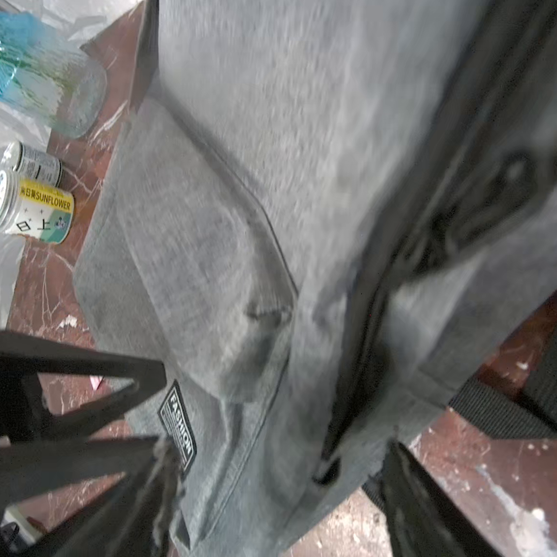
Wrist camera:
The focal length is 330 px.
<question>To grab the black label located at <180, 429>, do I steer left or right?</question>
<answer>left</answer>
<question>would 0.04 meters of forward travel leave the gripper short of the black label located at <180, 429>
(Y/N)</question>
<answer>Y.</answer>
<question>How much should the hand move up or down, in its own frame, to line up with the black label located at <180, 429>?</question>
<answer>Down 0.085 meters.</answer>
